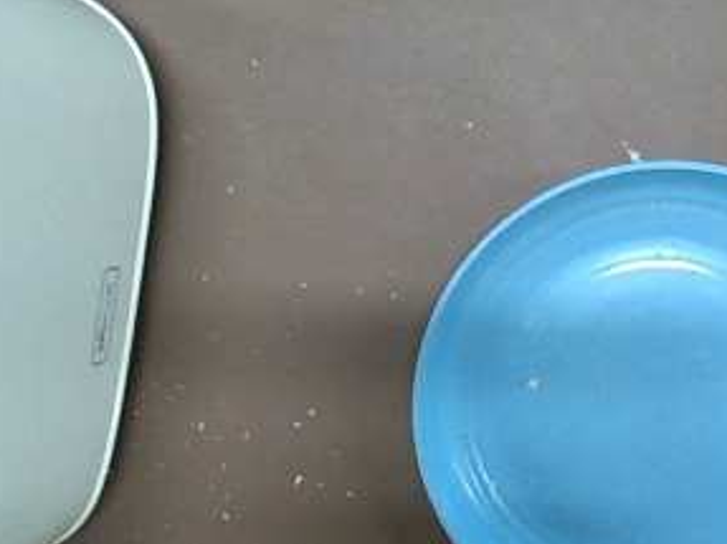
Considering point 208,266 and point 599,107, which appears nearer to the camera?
point 599,107

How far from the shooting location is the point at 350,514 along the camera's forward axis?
42.1 cm

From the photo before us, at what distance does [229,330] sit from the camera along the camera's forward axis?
16.60 inches

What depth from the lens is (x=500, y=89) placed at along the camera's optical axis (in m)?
0.40

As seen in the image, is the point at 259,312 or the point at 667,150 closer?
the point at 667,150

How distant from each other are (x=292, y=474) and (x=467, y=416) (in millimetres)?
81

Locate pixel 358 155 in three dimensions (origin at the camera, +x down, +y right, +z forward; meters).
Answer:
(-0.046, -0.001, 0.406)

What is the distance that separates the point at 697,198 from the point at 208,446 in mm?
227

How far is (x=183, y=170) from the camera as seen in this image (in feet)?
1.37

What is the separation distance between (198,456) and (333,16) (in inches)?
7.49

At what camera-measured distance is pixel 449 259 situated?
15.90 inches

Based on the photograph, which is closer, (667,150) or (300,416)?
(667,150)

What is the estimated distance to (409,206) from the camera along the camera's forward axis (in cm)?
40.5

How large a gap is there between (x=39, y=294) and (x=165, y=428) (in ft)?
0.39

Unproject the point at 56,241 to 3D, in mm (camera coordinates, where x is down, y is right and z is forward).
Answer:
(-9, -97, 336)

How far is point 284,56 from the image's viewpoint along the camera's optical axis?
408 mm

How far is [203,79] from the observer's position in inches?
16.28

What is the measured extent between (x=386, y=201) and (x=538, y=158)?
0.06 m

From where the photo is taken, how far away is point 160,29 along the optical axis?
415 mm

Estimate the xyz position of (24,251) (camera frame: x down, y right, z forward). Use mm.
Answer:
(-5, -100, 315)

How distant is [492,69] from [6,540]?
0.25 metres
